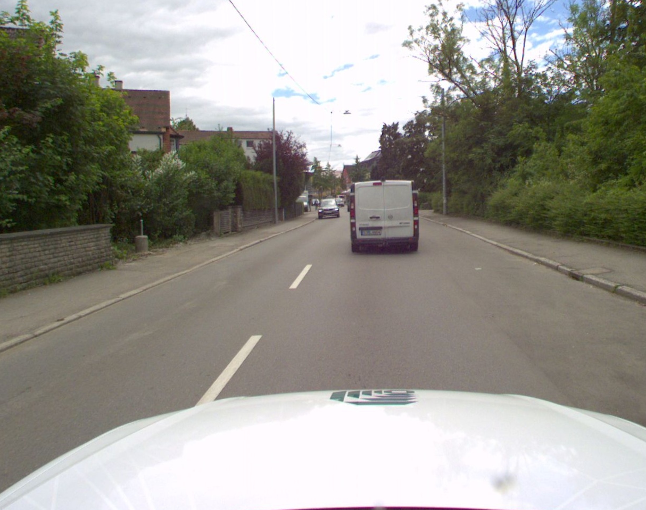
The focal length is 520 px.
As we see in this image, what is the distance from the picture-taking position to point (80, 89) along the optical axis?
40.3ft

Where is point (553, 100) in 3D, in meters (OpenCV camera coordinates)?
(11.94, -7.84, 25.01)

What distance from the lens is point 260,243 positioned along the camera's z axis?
19724 millimetres

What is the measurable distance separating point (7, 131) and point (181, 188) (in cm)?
1070

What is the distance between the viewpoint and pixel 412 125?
57320 mm

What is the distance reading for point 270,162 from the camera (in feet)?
124

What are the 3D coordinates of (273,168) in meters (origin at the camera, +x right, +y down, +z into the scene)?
(-3.46, -6.32, 37.96)

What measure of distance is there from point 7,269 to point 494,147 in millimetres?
21388

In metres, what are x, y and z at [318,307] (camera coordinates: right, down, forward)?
(-0.03, 0.72, 7.58)

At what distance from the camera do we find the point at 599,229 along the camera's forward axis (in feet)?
43.2

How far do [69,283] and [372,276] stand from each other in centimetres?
602

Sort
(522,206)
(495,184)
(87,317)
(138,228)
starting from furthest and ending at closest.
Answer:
(495,184) → (138,228) → (522,206) → (87,317)

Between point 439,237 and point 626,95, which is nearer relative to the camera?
point 626,95

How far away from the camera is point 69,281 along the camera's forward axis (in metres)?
10.8

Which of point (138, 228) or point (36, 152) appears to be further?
point (138, 228)

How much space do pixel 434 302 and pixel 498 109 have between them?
63.8 feet

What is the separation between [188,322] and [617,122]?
1330cm

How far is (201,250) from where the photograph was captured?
17.2 m

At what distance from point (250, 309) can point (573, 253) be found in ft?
26.2

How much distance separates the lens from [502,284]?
877cm

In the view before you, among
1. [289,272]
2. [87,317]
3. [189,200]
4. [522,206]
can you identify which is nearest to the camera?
[87,317]

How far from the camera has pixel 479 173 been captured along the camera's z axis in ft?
87.4

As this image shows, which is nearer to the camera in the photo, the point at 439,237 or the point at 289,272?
the point at 289,272
